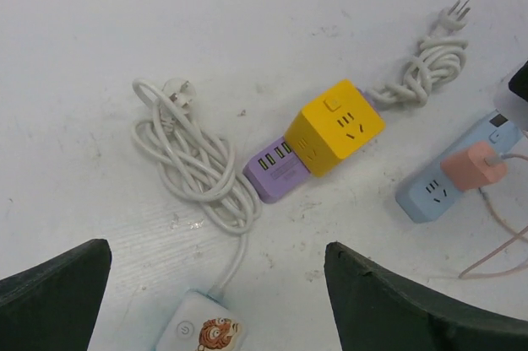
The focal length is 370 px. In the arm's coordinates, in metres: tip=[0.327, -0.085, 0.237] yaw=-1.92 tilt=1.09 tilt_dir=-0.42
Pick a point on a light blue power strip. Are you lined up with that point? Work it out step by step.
Light blue power strip: pixel (428, 193)
Going straight down, the gripper lands at: (193, 268)
Error right in the image ≈ 0.250 m
Error up in the image ≈ 0.082 m
Image right, in the arm's axes = (cos(yaw), sin(yaw)) = (cos(-1.92), sin(-1.92)) = (-0.342, -0.940)
Image up, in the arm's axes = (-sin(yaw), cos(yaw)) = (0.940, -0.342)
Move = error right × image right + error up × image up = 0.250 × (-0.342, -0.940) + 0.082 × (0.940, -0.342) = (-0.008, -0.263) m
Target = tip + move = (0.327, -0.085) + (-0.008, -0.263) = (0.319, -0.348) m
Distance to move = √((-0.008)² + (-0.263)²) = 0.263 m
Lined up (within 0.02 m)? 0.263 ≥ 0.02, so no
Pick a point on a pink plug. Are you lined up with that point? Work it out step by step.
Pink plug: pixel (473, 168)
Going straight down, the gripper lands at: (193, 268)
Error right in the image ≈ 0.272 m
Error up in the image ≈ 0.099 m
Image right, in the arm's axes = (cos(yaw), sin(yaw)) = (cos(-1.92), sin(-1.92)) = (-0.342, -0.940)
Image up, in the arm's axes = (-sin(yaw), cos(yaw)) = (0.940, -0.342)
Move = error right × image right + error up × image up = 0.272 × (-0.342, -0.940) + 0.099 × (0.940, -0.342) = (0.000, -0.290) m
Target = tip + move = (0.327, -0.085) + (0.000, -0.290) = (0.327, -0.375) m
Distance to move = √(0.000² + (-0.290)²) = 0.290 m
Lined up (within 0.02 m)? 0.290 ≥ 0.02, so no
